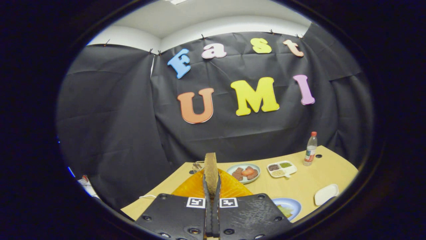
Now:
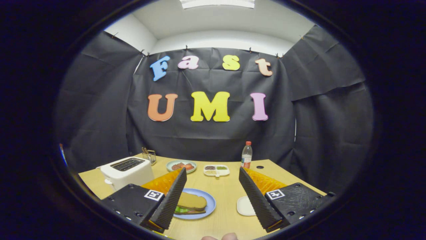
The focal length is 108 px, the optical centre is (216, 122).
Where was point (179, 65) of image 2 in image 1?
[203, 55]
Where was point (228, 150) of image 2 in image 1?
[282, 142]
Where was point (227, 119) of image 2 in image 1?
[277, 107]
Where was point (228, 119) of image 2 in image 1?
[278, 107]
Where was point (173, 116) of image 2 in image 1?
[215, 114]
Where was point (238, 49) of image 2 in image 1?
[260, 32]
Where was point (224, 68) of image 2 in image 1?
[256, 51]
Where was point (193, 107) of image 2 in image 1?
[236, 100]
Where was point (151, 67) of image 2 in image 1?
[170, 64]
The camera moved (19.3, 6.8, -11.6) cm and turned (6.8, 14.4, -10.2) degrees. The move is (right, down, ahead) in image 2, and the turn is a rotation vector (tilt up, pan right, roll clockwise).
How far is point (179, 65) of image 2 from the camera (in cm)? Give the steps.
Match in image 1: (203, 55)
Lens distortion: too large to triangulate
Depth by eye ~ 98.3 cm
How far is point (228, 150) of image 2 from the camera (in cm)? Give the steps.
Match in image 1: (282, 142)
Lens distortion: too large to triangulate
Depth by eye ~ 93.2 cm
